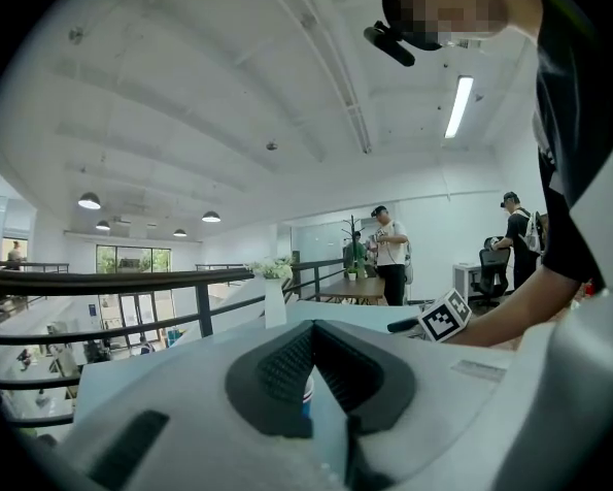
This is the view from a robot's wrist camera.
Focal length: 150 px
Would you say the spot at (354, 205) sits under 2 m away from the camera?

No.

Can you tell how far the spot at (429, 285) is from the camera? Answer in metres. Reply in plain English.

From the viewpoint of this photo, the spot at (429, 285) is 2.816 m away.

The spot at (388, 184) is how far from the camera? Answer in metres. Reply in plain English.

The camera sees the spot at (388, 184) at a depth of 3.173 m.

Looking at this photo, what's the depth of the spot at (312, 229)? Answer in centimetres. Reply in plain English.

The spot at (312, 229) is at a depth of 562.1 cm.

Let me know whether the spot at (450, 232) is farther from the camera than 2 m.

Yes.

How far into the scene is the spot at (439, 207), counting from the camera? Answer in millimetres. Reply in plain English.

Along the camera's viewing axis, the spot at (439, 207) is 2708 mm out.

